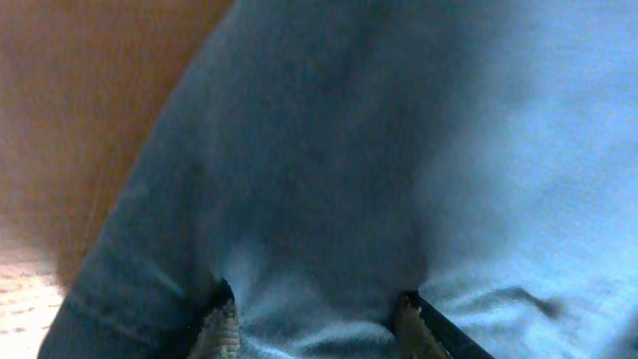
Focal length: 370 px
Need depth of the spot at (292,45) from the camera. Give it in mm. 95 mm
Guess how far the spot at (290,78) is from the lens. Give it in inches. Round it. 4 in
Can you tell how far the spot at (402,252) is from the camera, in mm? 112 mm
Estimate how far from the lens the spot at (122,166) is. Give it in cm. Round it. 9 cm
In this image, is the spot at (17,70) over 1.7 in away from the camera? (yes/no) Yes
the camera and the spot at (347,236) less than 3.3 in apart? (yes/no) No
